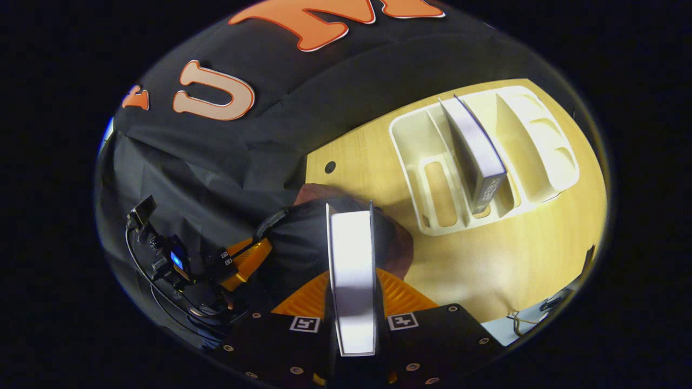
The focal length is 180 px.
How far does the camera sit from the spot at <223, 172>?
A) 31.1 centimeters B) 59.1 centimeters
B)
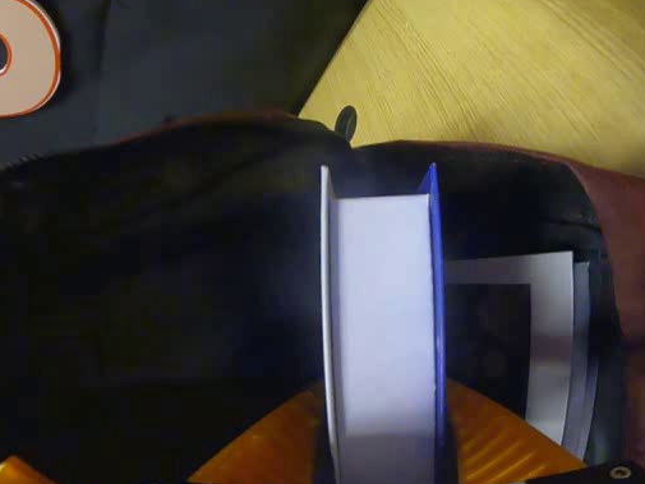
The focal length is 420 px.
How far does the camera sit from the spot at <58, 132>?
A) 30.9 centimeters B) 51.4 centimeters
B)
